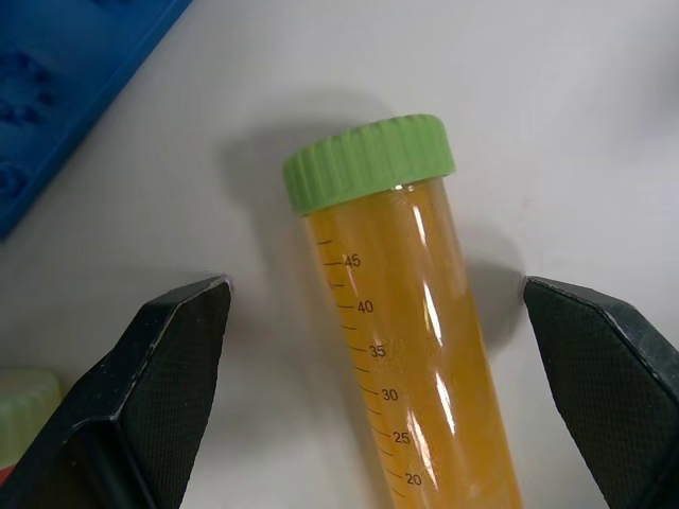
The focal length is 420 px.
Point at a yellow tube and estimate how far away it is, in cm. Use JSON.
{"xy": [387, 243], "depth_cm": 8.1}
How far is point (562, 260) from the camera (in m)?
0.103
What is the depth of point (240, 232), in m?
0.104
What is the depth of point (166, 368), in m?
0.066
